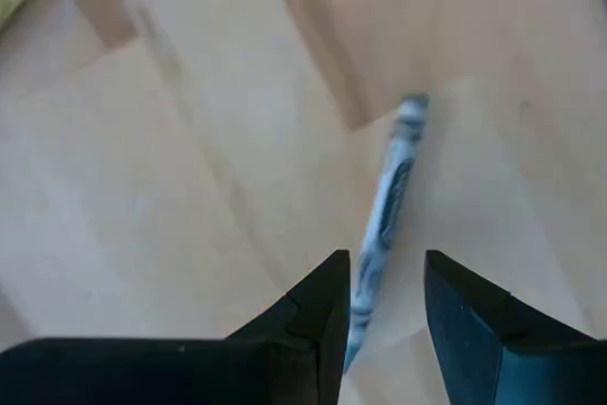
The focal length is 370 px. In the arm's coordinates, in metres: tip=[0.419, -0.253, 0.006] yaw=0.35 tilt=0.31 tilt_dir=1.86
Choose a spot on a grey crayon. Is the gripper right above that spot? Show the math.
Grey crayon: at (384, 214)
Going straight down, the gripper lands at: (387, 261)
Error right in the image ≈ -0.001 m
Error up in the image ≈ 0.015 m
Image right, in the arm's axes = (cos(yaw), sin(yaw)) = (cos(0.35), sin(0.35)) = (0.939, 0.343)
Image up, in the arm's axes = (-sin(yaw), cos(yaw)) = (-0.343, 0.939)
Move = error right × image right + error up × image up = -0.001 × (0.939, 0.343) + 0.015 × (-0.343, 0.939) = (-0.006, 0.014) m
Target = tip + move = (0.419, -0.253) + (-0.006, 0.014) = (0.413, -0.239) m
Length of the move = √((-0.006)² + 0.014²) = 0.015 m
Lined up (within 0.02 m)? 0.015 < 0.02, so yes
